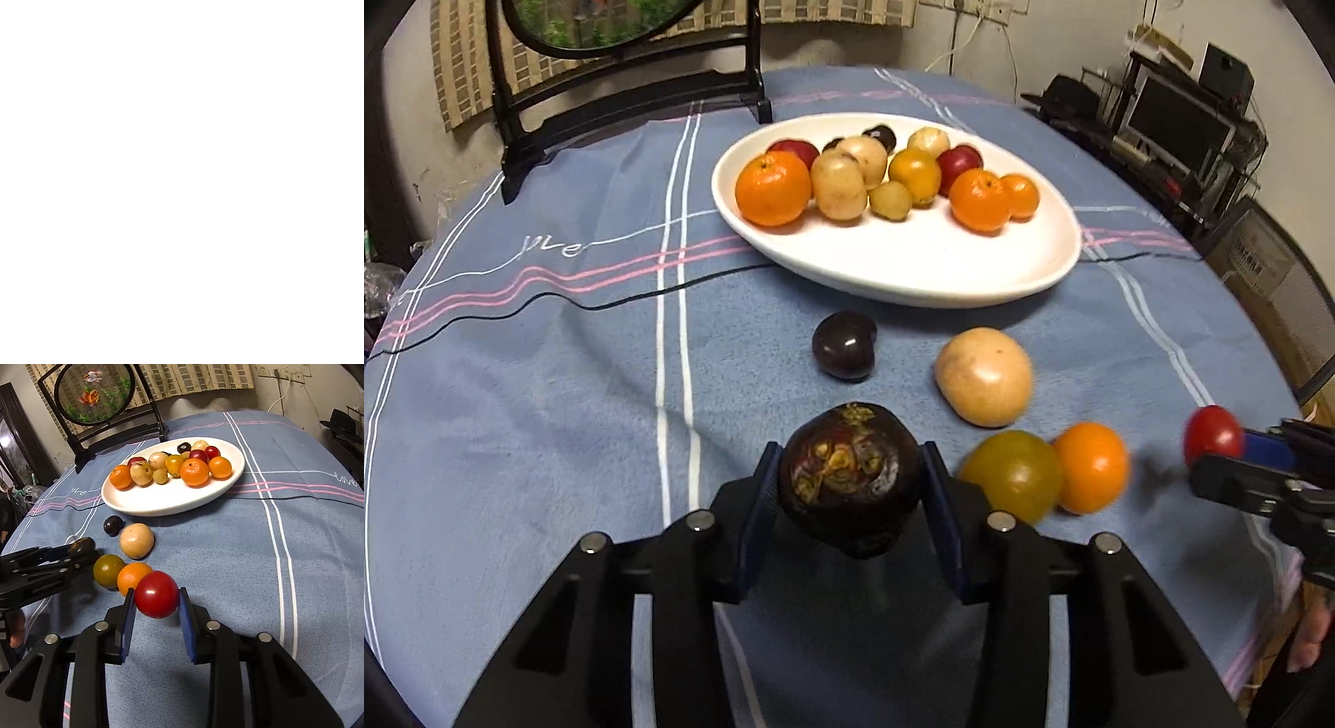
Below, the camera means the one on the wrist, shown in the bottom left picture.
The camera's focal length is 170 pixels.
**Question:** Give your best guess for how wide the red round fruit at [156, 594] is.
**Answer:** 2.9 cm

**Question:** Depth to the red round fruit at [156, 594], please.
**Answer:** 10.5 cm

